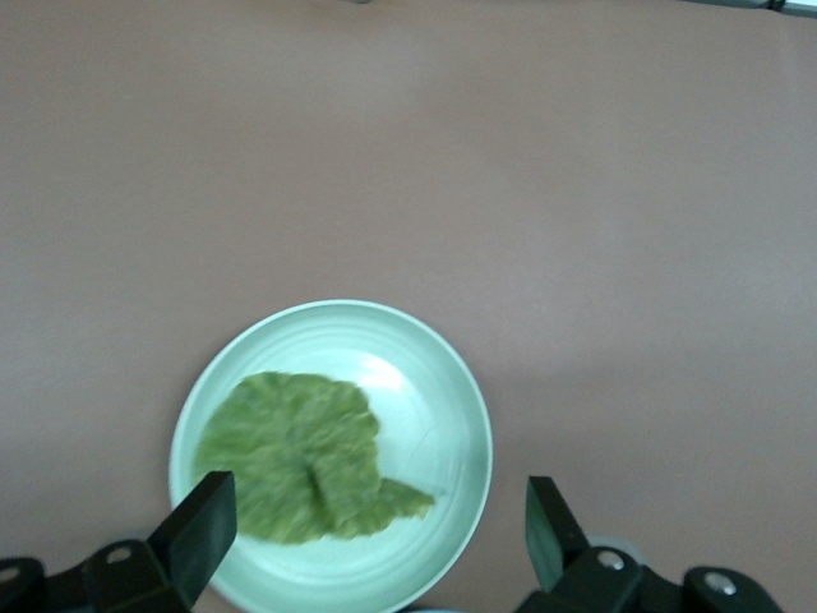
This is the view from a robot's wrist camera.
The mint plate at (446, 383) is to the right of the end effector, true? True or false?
true
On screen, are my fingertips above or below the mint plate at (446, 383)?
below
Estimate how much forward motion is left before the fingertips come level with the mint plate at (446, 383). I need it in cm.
16.9 centimetres
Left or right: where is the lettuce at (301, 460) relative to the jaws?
left
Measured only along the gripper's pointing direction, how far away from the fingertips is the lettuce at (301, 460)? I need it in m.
0.140 metres
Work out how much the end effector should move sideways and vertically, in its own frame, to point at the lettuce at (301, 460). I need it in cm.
left: 5.9 centimetres, down: 4.2 centimetres
